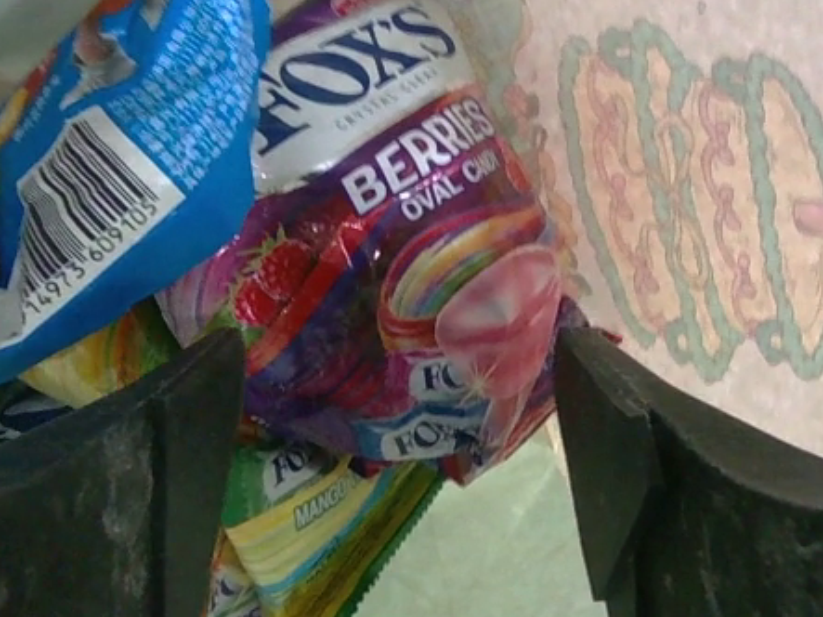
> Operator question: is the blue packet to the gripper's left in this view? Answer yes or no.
Yes.
